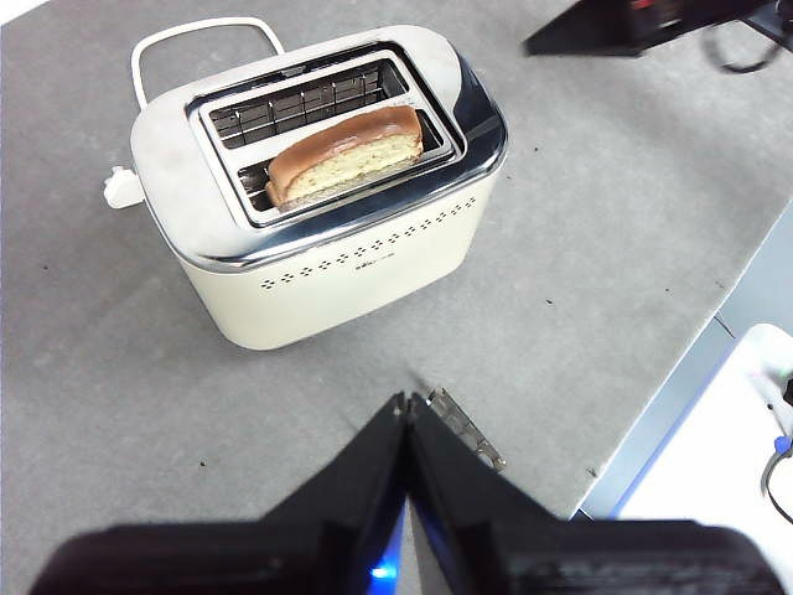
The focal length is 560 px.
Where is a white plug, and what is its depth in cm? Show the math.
Pixel: (122, 186)
Endpoints: (114, 166), (128, 206)
Size in pixels = √((128 − 114)² + (206 − 166)²) = 42 px
Actual size ≈ 3.9 cm
Depth = focal length × actual size / size in pixels = 560 × 3.9 / 42 = 52.0 cm
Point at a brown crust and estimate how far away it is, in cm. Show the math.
Pixel: (384, 123)
Endpoints: (268, 183), (416, 114)
Size in pixels = √((416 − 268)² + (183 − 114)²) = 163 px
Actual size ≈ 10.5 cm
Depth = focal length × actual size / size in pixels = 560 × 10.5 / 163 = 36.1 cm
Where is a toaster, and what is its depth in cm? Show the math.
Pixel: (279, 278)
Endpoints: (154, 216), (481, 85)
Size in pixels = √((481 − 154)² + (216 − 85)²) = 352 px
Actual size ≈ 24.8 cm
Depth = focal length × actual size / size in pixels = 560 × 24.8 / 352 = 39.5 cm
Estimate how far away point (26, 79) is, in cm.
61.0
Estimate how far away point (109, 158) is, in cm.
57.9
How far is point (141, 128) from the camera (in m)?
0.372
